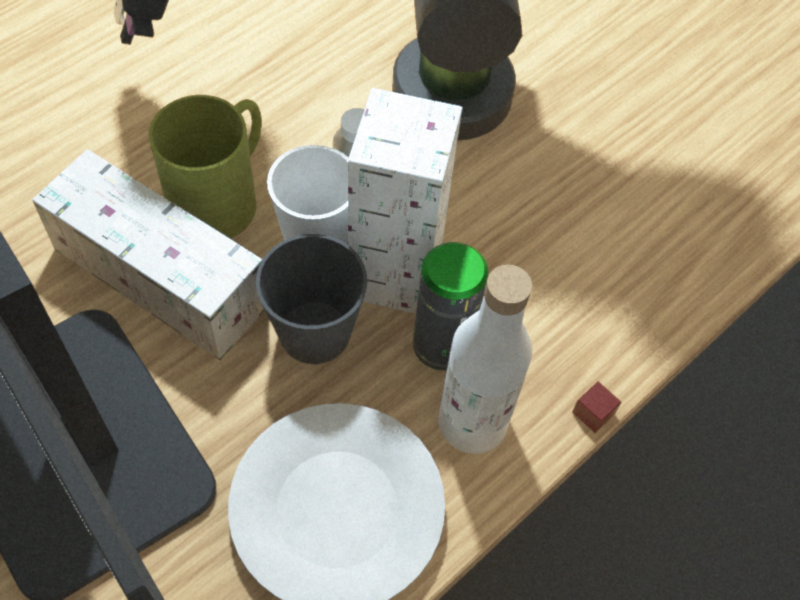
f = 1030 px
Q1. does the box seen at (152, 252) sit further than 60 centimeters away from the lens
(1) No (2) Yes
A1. (2)

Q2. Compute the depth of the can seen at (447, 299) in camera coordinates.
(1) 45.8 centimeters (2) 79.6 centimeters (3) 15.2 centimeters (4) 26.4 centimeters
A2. (2)

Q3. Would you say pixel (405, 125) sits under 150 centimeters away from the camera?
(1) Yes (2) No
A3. (1)

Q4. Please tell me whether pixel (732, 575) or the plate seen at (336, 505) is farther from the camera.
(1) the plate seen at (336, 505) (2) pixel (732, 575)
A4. (2)

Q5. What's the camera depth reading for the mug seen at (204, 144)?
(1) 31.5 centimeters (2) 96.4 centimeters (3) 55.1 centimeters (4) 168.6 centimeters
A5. (2)

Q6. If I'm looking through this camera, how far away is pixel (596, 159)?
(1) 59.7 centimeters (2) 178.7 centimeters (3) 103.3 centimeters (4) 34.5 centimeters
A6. (3)

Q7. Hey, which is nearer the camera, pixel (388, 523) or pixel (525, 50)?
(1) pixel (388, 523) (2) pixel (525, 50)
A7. (1)

